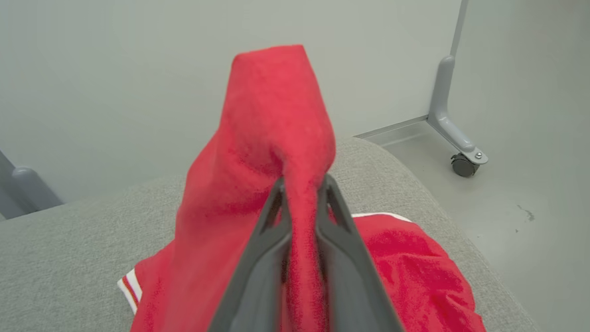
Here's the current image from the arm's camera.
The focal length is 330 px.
1. Is the distance from the camera to point (48, 248) smaller than the distance from the camera to point (318, 28)? Reply YES or NO.
YES
2. What's the z-distance of point (568, 254) from the camera?
about 62.0cm
3. which is deeper point (70, 57) or point (143, 152)
point (143, 152)
4. how far point (568, 254) from point (318, 28)
about 65.2cm
5. From the camera, how far is point (68, 143)?
about 62.0cm
6. Distance from point (70, 57) to point (27, 252)?
about 35.7cm
7. Estimate how far from the lens point (27, 252) is.
about 31.7cm
